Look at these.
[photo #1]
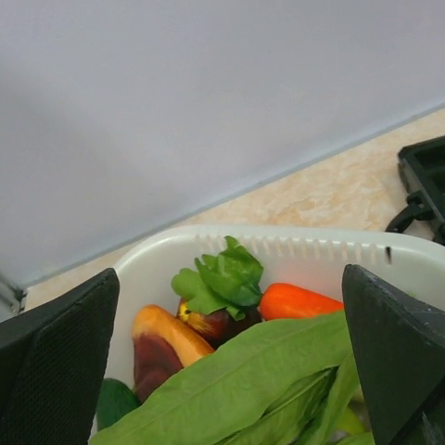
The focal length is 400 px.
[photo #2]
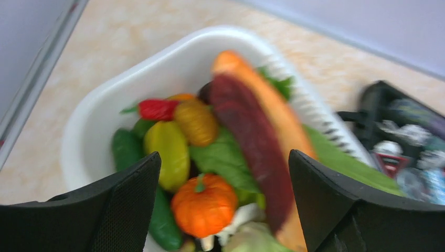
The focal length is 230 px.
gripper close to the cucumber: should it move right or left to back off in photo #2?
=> Right.
